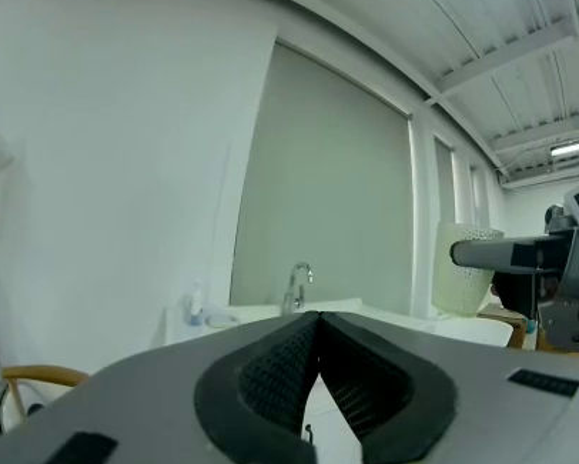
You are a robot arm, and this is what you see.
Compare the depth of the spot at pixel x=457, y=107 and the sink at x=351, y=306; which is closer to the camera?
the sink at x=351, y=306
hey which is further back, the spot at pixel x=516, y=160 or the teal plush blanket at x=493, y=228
I can't answer that: there isn't a teal plush blanket in the photo.
